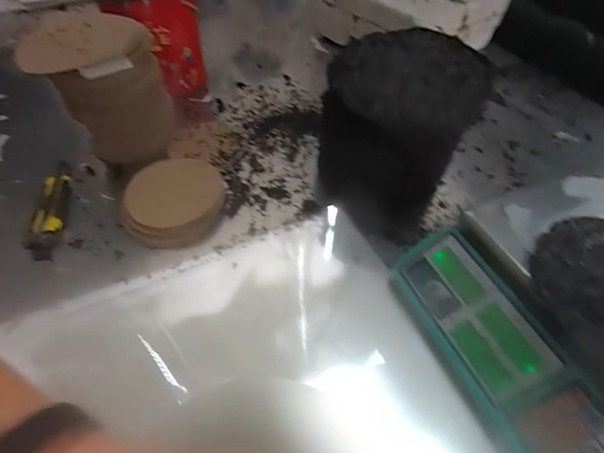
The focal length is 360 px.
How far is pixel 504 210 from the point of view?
421 millimetres

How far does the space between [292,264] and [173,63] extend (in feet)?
1.516

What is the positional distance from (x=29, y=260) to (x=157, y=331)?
0.203m

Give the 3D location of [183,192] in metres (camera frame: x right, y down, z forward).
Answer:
(-0.183, -0.052, 0.555)

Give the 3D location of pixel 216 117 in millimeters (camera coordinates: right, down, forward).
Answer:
(-166, -212, 697)

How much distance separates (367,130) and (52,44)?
1.439ft

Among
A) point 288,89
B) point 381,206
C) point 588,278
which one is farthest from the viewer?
point 288,89

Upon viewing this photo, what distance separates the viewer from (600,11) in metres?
1.149

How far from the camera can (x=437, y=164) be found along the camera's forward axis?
1.658 feet

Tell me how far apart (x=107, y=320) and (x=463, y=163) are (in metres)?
0.614

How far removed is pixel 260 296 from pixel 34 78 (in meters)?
0.687

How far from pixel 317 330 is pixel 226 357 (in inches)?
4.85

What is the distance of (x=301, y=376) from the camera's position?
0.466 metres

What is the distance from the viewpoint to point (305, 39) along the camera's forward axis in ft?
3.356

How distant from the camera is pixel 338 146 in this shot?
1.686 ft

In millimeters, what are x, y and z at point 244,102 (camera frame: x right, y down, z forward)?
(-117, -249, 724)

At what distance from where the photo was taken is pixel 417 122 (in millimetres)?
436

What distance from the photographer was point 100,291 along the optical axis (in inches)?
18.01

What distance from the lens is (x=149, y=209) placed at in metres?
0.543

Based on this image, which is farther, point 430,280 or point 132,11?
point 132,11

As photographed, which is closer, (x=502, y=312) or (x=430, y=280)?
(x=502, y=312)

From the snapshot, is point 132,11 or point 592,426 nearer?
point 592,426

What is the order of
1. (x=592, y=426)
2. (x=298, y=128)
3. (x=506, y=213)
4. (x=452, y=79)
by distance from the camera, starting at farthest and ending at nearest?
1. (x=298, y=128)
2. (x=452, y=79)
3. (x=506, y=213)
4. (x=592, y=426)
